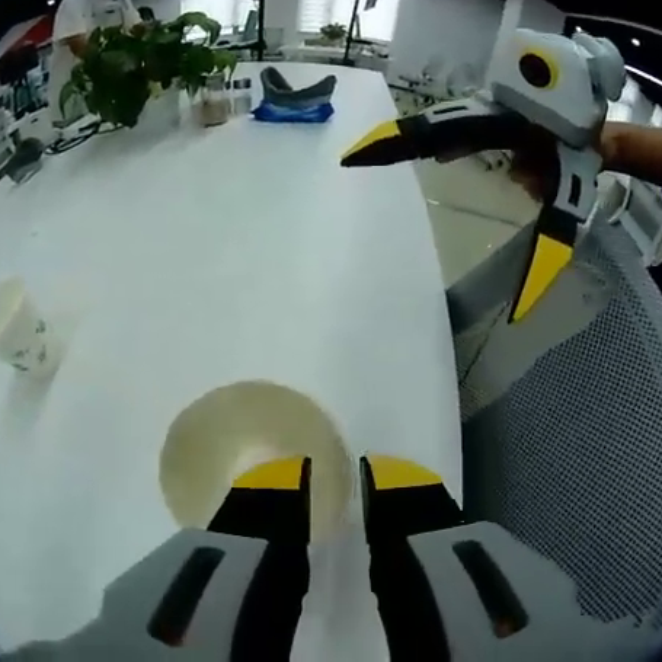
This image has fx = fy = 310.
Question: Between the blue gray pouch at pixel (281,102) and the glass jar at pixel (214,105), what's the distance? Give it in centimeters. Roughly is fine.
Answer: 15 centimetres

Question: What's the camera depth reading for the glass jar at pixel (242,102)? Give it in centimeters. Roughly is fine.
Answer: 59 centimetres

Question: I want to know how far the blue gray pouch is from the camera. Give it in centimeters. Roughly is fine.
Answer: 55 centimetres

